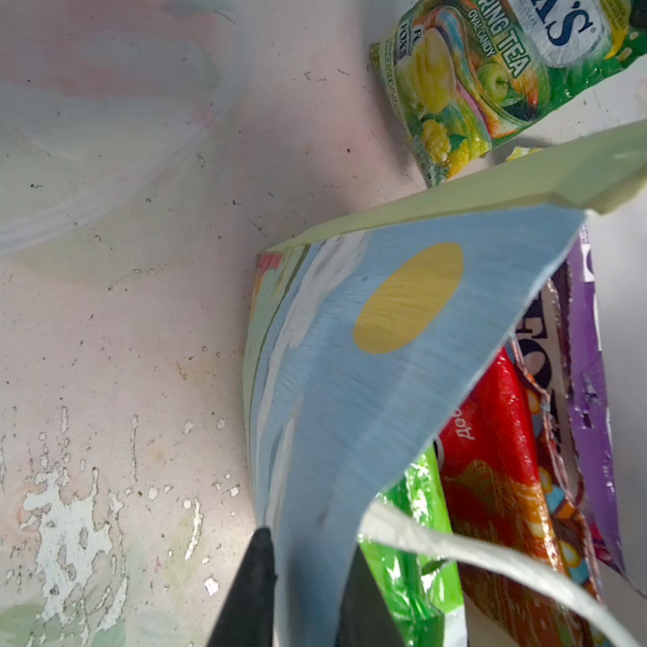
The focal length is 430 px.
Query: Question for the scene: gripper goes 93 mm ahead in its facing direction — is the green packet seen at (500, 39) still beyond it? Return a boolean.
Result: True
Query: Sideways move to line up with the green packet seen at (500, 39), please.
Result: Something like 11.9 cm right.
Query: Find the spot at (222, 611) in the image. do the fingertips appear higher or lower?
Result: The fingertips are higher in the image.
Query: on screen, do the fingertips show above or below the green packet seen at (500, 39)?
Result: The fingertips appear below the green packet seen at (500, 39) in the picture.
